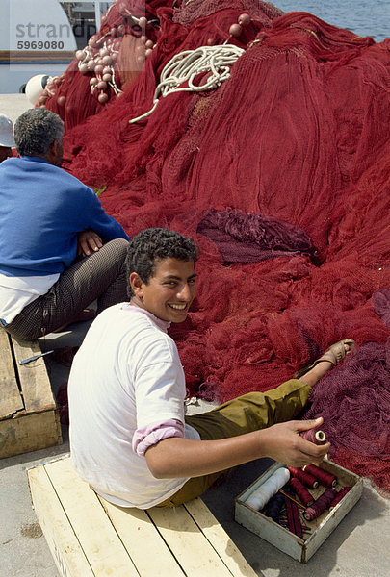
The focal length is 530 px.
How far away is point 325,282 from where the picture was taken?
287 centimetres

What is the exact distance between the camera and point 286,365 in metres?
2.51

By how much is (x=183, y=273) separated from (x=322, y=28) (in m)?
3.62

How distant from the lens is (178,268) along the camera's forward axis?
1.61 m

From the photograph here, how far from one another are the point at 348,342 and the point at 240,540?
109 centimetres

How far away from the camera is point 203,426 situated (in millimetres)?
1864

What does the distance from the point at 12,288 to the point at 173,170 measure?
1968 millimetres

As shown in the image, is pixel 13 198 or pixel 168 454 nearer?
pixel 168 454

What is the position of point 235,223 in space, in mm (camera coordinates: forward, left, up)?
(3408, -261, 420)

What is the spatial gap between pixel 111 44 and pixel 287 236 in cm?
357

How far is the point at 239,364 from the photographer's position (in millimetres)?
2521

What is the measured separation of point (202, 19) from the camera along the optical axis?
199 inches

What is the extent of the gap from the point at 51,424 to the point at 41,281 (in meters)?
0.71

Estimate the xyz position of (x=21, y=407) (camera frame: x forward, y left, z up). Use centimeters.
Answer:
(217, 71, -49)

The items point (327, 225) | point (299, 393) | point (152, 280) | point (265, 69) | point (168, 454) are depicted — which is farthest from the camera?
point (265, 69)

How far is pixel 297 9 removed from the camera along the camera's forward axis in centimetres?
1992

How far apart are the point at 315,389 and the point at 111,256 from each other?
1.22 m

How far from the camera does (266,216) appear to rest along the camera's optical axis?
11.3ft

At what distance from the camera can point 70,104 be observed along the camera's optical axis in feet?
18.4

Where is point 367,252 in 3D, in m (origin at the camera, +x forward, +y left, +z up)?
(3.06, -1.00, 0.21)

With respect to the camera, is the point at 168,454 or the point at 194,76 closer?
the point at 168,454

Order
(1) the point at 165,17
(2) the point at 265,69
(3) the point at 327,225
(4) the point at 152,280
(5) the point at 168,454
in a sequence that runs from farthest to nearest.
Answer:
(1) the point at 165,17 > (2) the point at 265,69 > (3) the point at 327,225 > (4) the point at 152,280 > (5) the point at 168,454

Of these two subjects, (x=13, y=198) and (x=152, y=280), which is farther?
(x=13, y=198)
